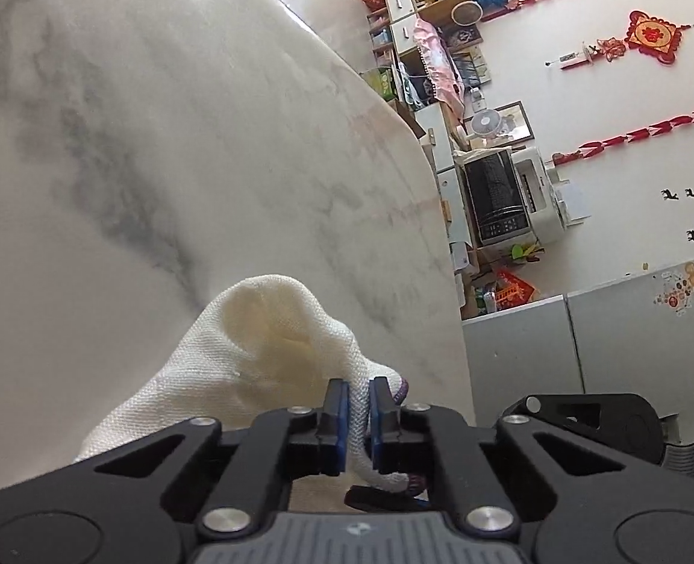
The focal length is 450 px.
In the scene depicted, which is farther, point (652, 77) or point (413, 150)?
point (652, 77)

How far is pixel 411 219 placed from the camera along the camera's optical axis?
422 millimetres

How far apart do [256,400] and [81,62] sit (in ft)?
0.53

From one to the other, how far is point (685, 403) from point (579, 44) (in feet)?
7.54

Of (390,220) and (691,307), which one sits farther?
(691,307)

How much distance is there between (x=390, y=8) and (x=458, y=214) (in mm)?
1949

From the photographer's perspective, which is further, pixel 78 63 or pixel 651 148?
pixel 651 148

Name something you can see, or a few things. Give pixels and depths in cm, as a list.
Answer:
- marble desk (129,138): 16.9 cm

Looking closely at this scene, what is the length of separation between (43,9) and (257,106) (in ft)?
0.48

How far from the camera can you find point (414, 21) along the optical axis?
2.75 metres

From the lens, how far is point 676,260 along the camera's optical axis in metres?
1.84

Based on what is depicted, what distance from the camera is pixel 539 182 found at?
199.3 cm

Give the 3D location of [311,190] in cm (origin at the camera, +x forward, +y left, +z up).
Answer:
(28.2, 2.3, 5.8)

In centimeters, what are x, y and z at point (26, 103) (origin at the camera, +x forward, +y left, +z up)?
(12.6, 12.1, 6.7)

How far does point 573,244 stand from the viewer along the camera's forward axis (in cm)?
216.2

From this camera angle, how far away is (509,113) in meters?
2.50

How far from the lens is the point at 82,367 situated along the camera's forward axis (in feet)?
0.43

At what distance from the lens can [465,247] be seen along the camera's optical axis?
199.4cm
